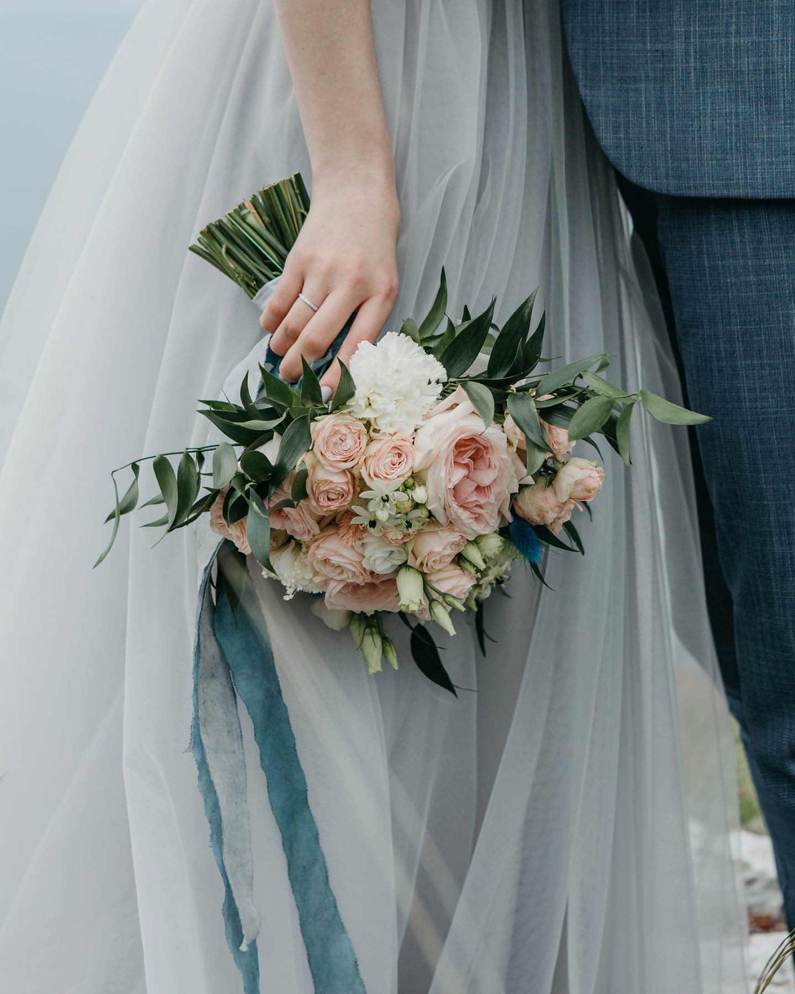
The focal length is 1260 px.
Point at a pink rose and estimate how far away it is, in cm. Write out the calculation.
Pixel: (464, 468)
Edges: (444, 401), (484, 534)
Apparent size = sqrt((484 - 444)^2 + (534 - 401)^2) = 139 px
Real size: about 9.6 cm
Depth = focal length * real size / apparent size = 1260 * 9.6 / 139 = 87.0 cm
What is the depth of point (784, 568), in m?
1.062
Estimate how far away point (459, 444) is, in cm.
86.6
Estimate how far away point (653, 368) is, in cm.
122.5
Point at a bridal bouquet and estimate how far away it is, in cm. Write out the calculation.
Pixel: (397, 459)
Edges: (114, 479), (705, 419)
Apparent size = sqrt((705 - 114)^2 + (479 - 419)^2) = 594 px
Real size: about 42.0 cm
Depth = focal length * real size / apparent size = 1260 * 42.0 / 594 = 89.1 cm
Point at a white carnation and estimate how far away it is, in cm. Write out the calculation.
Pixel: (395, 382)
Edges: (391, 433), (398, 334)
Apparent size = sqrt((398 - 391)^2 + (433 - 334)^2) = 99 px
Real size: about 7.0 cm
Depth = focal length * real size / apparent size = 1260 * 7.0 / 99 = 89.1 cm
